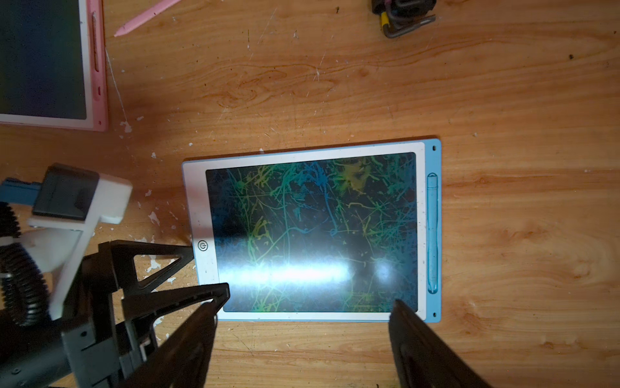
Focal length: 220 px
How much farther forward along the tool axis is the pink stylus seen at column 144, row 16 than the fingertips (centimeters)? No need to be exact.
23 cm.
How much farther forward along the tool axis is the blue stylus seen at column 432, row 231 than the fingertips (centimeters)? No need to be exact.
13 cm.
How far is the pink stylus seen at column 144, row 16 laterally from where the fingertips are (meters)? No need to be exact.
Left 0.18 m.
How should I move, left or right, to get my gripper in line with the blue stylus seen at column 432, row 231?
Right.
